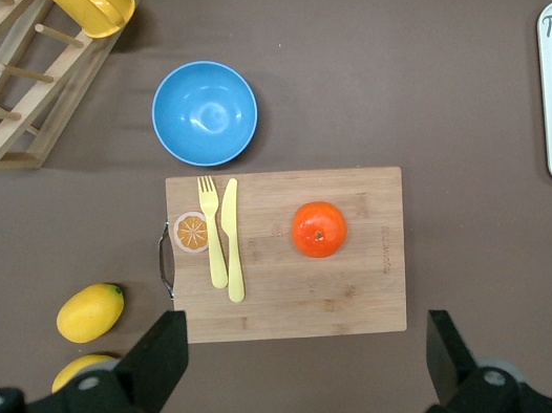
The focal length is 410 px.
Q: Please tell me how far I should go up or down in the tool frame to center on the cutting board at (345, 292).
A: 15.4 centimeters down
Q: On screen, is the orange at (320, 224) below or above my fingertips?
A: above
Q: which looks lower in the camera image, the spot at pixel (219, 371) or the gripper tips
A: the spot at pixel (219, 371)
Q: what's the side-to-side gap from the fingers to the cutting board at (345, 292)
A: 2.6 centimeters to the right
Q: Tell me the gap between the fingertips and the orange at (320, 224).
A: 36.0 centimeters
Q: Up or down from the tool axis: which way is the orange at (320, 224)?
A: down
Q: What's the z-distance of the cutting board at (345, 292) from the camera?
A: 57.7 centimeters
